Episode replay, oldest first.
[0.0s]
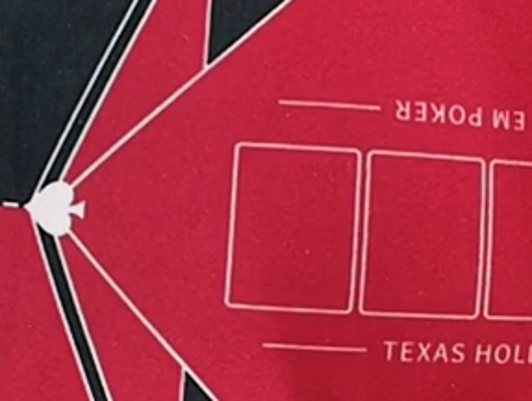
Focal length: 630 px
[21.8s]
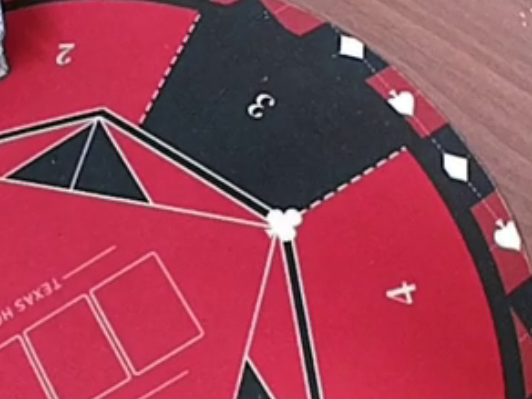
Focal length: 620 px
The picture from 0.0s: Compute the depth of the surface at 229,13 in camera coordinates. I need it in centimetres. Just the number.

17.9

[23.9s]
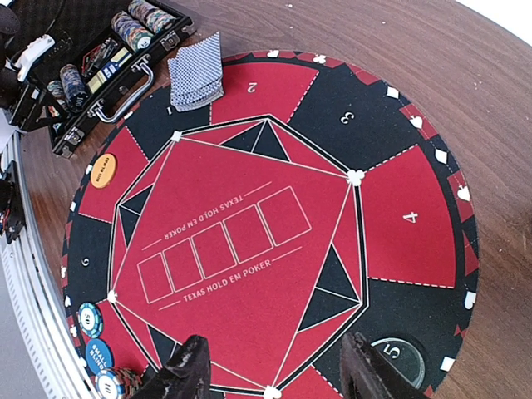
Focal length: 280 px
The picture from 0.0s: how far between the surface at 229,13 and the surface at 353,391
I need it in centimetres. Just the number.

11.4

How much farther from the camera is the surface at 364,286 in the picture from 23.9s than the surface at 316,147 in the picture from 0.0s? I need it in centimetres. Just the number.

4.1

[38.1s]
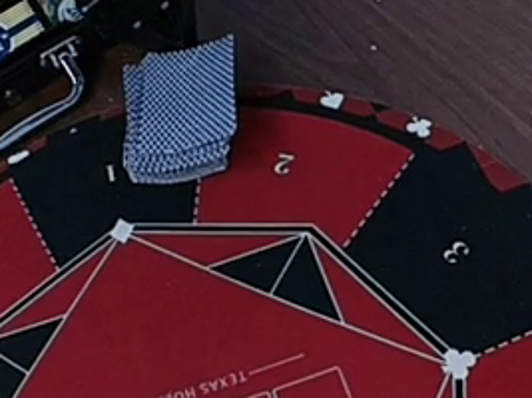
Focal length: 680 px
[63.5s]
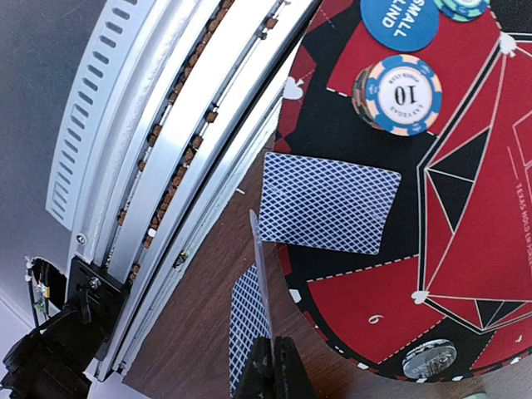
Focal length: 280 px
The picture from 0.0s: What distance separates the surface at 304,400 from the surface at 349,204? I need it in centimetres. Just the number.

5.6

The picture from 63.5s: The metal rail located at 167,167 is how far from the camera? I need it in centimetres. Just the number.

18.8

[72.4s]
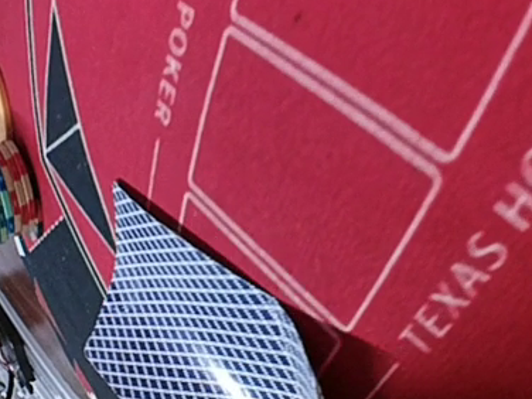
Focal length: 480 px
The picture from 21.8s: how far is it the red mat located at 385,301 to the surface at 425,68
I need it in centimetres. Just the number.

12.7

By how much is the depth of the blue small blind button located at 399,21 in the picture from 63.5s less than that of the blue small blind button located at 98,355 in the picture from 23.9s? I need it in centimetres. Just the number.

12.6

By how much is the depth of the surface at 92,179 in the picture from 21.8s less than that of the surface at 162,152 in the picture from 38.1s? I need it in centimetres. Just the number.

10.0

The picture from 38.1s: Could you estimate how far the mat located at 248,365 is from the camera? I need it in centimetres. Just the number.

34.0

